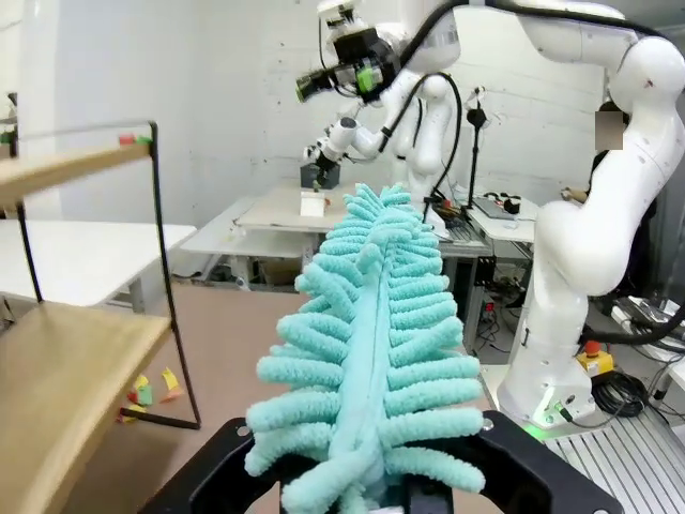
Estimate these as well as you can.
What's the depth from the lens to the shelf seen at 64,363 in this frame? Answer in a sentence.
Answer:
The shelf seen at 64,363 has a depth from the camera of 285mm.
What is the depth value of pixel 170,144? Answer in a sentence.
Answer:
Pixel 170,144 appears at a camera distance of 2632mm.
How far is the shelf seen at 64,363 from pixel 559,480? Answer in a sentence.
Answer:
The estimated distance from pixel 559,480 to the shelf seen at 64,363 is 377mm.
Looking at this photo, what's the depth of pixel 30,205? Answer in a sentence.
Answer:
The picture puts pixel 30,205 at a depth of 1422mm.
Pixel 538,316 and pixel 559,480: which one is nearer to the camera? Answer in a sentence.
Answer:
Looking at pixel 538,316 and pixel 559,480, the camera sits closer to pixel 559,480.
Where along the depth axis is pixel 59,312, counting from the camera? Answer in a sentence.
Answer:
The camera sees pixel 59,312 at a depth of 365mm.
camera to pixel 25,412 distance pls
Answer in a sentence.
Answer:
In this image, the depth of pixel 25,412 is roughly 219mm.
